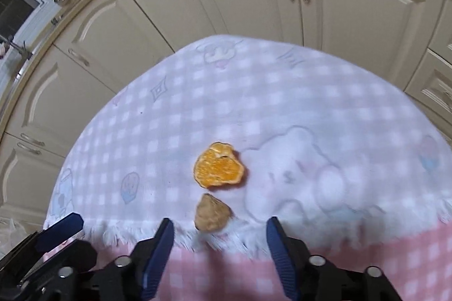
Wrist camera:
Of the two objects the peel and the tan scrap, which is shorter lengthwise in real life?
a) the tan scrap
b) the peel
a
As the camera sees it, how much left or right, up or down, and forward or back does the peel at 219,170 need to travel to get to the tan scrap at 212,213?
a) 0.00 m to the left, 0.03 m down, 0.01 m back
b) 0.00 m to the left, 0.03 m up, 0.01 m back
a
